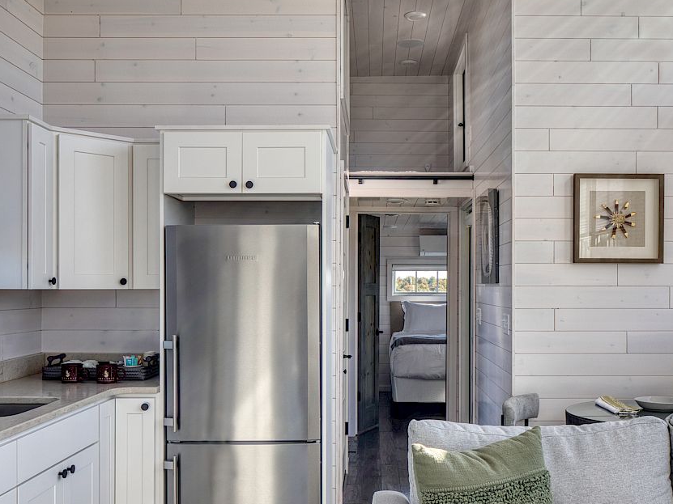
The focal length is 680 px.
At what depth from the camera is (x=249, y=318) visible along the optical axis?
3.17 meters

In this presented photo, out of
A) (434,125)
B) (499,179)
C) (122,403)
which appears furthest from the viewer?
(434,125)

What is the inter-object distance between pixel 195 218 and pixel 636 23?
102 inches

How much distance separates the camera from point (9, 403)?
2.96 metres

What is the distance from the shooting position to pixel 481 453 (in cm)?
199

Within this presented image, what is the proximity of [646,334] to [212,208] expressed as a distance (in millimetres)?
2434

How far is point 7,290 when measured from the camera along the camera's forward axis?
11.2ft

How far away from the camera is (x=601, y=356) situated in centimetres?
354

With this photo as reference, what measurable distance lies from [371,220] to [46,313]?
321cm

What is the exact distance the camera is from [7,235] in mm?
3151

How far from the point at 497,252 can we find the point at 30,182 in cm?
254

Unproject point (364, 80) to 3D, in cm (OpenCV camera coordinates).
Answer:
(28, -168, 673)

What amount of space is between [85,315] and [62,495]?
3.99 feet

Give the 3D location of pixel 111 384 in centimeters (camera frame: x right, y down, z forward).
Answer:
(-109, 65, 338)

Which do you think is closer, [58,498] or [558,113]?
[58,498]

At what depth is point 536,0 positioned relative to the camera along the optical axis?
364 cm

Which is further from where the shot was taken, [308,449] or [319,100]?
[319,100]

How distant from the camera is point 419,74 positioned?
21.9 feet

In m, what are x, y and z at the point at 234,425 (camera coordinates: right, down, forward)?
(-0.47, 0.81, 3.17)

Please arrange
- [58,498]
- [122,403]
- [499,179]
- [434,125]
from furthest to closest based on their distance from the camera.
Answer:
[434,125] → [499,179] → [122,403] → [58,498]

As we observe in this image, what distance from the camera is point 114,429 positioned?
3237 mm

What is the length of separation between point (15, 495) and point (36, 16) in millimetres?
2549

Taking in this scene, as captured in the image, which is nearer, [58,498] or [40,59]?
[58,498]
